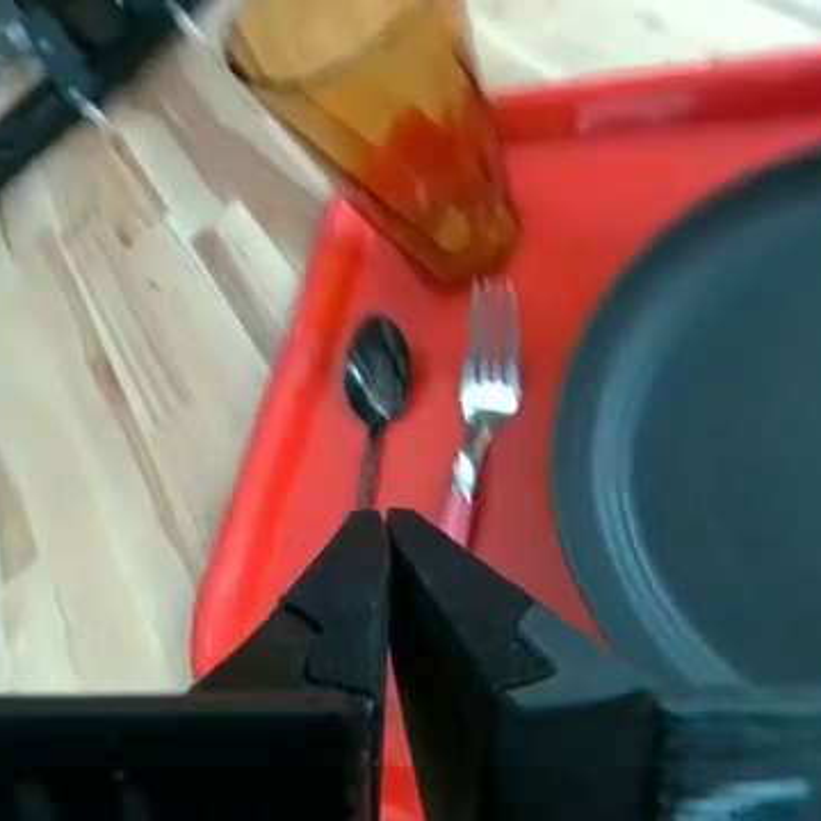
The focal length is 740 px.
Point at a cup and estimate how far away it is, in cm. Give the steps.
Position in the image: (388, 103)
Edges: (334, 169), (471, 45)
Span in pixels = √((471 − 334)² + (169 − 45)²) = 185 px
True span ≈ 6.7 cm
Distance = focal length × true span / span in pixels = 740 × 6.7 / 185 = 26.8 cm
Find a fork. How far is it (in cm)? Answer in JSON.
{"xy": [484, 400], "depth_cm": 34.2}
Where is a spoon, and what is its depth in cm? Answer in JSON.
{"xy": [372, 375], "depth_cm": 37.6}
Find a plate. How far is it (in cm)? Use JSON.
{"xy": [810, 434], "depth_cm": 27.4}
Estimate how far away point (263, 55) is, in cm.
29.3
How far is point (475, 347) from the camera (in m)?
0.346
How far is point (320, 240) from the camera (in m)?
0.412
